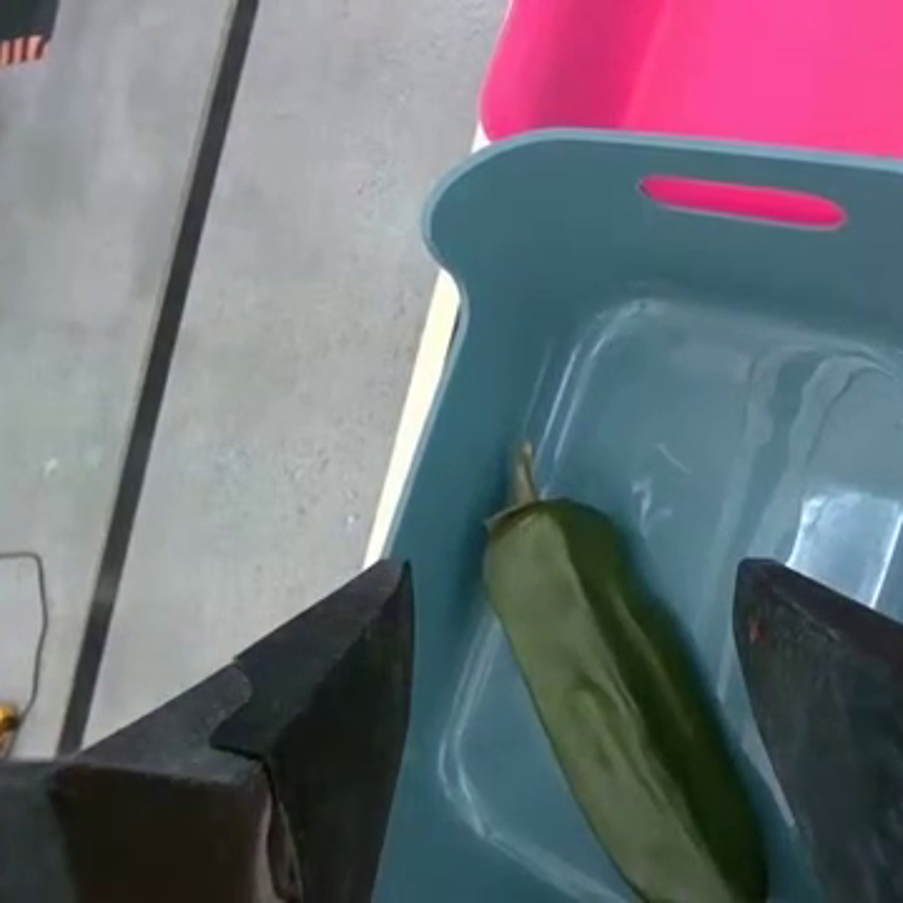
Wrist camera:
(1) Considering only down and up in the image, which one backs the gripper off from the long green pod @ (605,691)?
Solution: Up.
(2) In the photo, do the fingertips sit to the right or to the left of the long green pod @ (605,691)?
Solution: Left.
